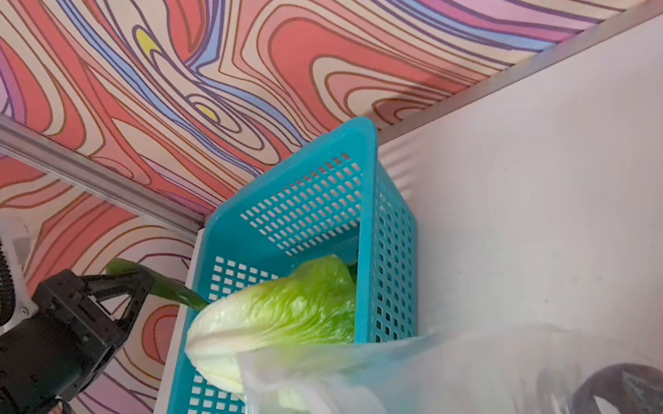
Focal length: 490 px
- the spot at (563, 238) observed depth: 356 mm.
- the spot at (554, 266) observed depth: 352 mm.
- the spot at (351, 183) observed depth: 481 mm.
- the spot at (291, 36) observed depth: 530 mm.
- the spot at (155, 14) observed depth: 545 mm.
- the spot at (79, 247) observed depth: 784 mm.
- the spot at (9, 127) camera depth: 748 mm.
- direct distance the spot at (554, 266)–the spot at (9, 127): 752 mm.
